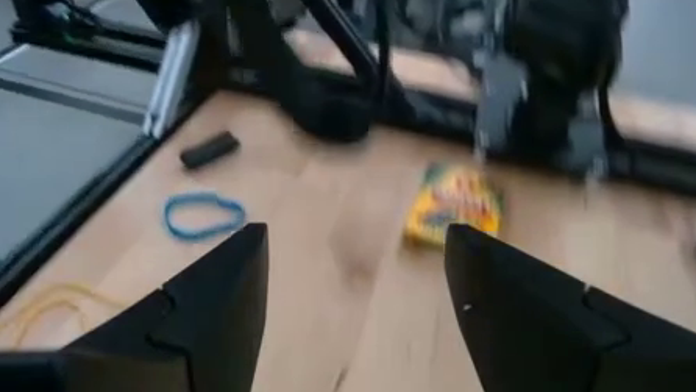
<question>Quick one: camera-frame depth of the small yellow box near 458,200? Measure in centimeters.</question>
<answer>Seen from the camera, the small yellow box near 458,200 lies at a depth of 45cm.</answer>
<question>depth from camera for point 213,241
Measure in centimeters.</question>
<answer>Looking through the camera, point 213,241 is about 40cm away.</answer>
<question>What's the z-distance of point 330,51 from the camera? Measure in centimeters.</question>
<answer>From the lens, point 330,51 is about 65cm away.</answer>
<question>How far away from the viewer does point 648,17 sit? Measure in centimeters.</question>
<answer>Relative to the camera, point 648,17 sits at a depth of 317cm.</answer>
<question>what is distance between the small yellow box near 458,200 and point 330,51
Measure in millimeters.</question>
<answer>The segment joining the small yellow box near 458,200 and point 330,51 has a length of 295mm.</answer>
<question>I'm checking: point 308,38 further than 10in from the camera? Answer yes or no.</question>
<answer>yes</answer>
